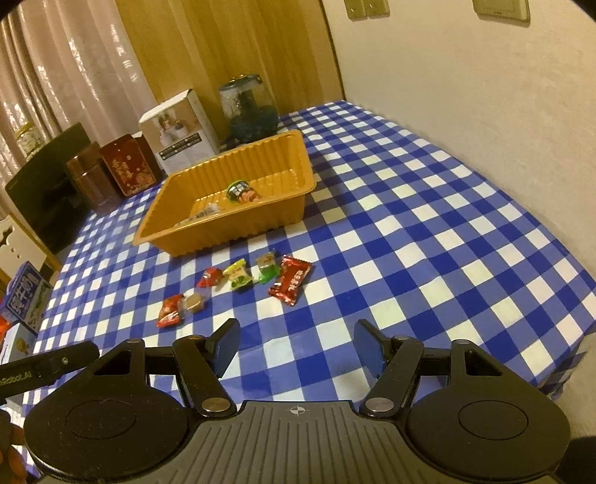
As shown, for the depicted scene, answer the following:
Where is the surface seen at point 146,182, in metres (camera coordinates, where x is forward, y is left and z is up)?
(0.637, 0.397, 0.197)

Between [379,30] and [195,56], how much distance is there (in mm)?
453

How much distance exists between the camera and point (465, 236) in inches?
11.18

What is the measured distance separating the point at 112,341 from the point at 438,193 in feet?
1.654

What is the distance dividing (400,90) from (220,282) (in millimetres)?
484

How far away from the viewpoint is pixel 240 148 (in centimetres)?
47.2

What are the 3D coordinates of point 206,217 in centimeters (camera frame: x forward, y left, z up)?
(33.6, 11.4, 4.9)

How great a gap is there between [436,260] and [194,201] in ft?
1.444

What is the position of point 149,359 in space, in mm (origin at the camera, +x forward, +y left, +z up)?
(77, 48, -34)

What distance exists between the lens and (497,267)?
0.242 meters

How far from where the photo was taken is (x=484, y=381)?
0.058 meters

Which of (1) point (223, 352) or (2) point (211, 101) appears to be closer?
(1) point (223, 352)

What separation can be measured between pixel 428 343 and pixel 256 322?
17.2cm

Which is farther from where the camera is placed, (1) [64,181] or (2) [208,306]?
(1) [64,181]

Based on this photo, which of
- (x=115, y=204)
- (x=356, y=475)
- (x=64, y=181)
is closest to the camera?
(x=356, y=475)

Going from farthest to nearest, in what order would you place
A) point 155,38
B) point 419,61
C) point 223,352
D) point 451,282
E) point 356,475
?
point 155,38 → point 419,61 → point 451,282 → point 223,352 → point 356,475

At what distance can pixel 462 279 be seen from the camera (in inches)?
9.78

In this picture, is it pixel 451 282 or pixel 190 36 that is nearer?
pixel 451 282

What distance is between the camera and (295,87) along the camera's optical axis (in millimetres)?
677

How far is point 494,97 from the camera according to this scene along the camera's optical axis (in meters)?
0.249

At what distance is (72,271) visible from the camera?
19.10 inches

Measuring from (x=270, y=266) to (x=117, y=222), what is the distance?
491 mm

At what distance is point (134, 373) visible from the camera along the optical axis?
0.207 ft
